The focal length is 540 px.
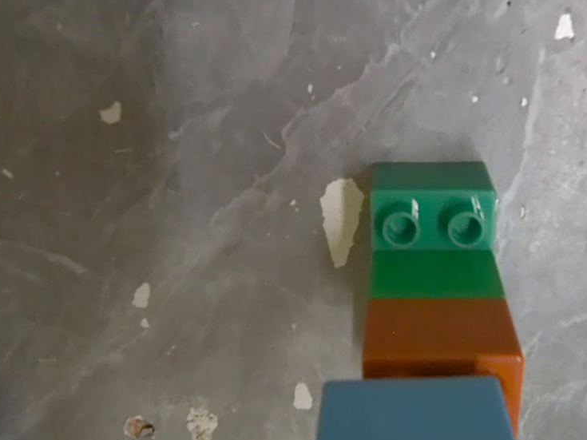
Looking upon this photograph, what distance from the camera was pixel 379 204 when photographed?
0.426 ft

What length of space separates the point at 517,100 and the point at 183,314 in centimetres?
11.7

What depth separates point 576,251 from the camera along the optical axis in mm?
146

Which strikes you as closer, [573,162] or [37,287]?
[573,162]

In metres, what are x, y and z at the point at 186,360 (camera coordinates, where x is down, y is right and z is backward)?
(0.042, -0.032, -0.186)

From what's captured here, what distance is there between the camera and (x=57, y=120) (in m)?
0.16

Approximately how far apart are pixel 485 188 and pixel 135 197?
9.9 centimetres

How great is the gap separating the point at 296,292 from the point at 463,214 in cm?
6.3

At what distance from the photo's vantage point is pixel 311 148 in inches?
5.84

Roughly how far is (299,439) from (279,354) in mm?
34

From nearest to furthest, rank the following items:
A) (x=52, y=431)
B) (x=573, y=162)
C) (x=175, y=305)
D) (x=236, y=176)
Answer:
1. (x=573, y=162)
2. (x=236, y=176)
3. (x=175, y=305)
4. (x=52, y=431)

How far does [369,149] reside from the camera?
0.14 m

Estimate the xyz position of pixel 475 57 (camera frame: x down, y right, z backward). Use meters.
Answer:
(-0.039, 0.047, -0.130)

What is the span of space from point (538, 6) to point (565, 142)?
0.115ft

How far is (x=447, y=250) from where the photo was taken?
12.8cm

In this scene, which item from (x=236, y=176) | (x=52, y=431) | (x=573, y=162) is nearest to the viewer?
(x=573, y=162)

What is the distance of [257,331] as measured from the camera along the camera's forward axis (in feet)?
0.58

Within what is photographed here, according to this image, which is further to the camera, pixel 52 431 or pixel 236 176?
pixel 52 431

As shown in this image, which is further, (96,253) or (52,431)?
(52,431)

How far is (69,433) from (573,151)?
187mm

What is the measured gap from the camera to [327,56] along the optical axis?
0.451 feet

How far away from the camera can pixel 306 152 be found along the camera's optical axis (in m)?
0.15

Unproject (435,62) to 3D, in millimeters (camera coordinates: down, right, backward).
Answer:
(-38, 37, -132)
